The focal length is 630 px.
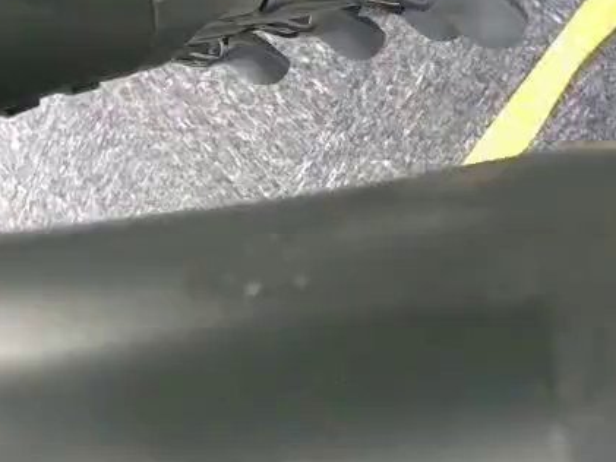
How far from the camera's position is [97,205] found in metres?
0.99

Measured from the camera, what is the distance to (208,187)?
0.86m

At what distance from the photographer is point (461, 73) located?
64.1 cm

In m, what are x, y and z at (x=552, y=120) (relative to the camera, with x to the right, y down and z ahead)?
(0.239, -0.108, 0.592)

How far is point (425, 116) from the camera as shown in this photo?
0.67 m

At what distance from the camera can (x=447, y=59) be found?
25.51 inches

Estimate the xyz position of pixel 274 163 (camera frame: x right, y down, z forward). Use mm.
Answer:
(-41, -87, 793)

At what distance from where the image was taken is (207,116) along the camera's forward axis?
850 mm

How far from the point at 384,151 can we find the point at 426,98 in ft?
0.25

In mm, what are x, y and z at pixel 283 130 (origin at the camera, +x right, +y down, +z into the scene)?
(-30, -126, 781)

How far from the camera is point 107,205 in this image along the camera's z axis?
3.210 ft

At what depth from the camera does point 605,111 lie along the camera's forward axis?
56.3 cm

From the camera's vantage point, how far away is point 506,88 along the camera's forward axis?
2.018ft
